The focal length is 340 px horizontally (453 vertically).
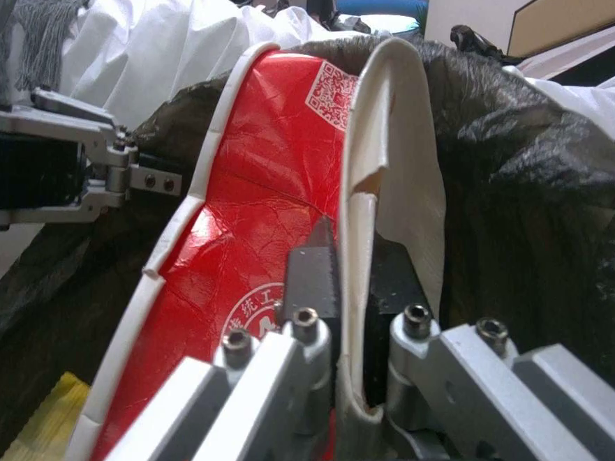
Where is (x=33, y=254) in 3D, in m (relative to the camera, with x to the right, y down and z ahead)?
(-0.145, 0.009, 0.179)

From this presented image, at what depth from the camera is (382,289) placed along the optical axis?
101mm

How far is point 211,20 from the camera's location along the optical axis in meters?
0.40

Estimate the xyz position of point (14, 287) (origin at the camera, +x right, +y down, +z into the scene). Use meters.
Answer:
(-0.149, 0.022, 0.173)

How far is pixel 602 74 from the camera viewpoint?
1.635ft

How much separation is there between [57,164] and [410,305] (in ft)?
0.56

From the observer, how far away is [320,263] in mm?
111

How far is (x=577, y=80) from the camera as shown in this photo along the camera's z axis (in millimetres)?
514

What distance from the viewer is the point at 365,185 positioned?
0.384 feet

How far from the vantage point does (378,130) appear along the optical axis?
120mm

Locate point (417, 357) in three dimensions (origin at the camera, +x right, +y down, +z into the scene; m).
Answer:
(0.027, 0.023, 0.082)

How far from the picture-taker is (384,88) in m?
0.12

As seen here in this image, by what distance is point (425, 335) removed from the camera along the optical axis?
86 mm
